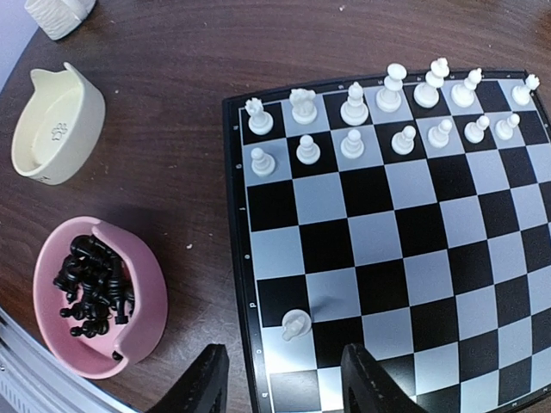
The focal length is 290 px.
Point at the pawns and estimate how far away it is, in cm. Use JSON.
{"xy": [351, 144], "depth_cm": 18.0}
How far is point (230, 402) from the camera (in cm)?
18.0
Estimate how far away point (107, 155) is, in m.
0.25
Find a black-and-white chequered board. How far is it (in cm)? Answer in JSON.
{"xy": [448, 258], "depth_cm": 16.6}
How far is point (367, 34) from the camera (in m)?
0.23
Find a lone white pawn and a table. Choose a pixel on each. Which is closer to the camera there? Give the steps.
Lone white pawn: pixel (295, 323), depth ≈ 17.0 cm
Table: pixel (172, 52), depth ≈ 26.6 cm
Comparison: 17.0 < 26.6
Closer to the camera: lone white pawn
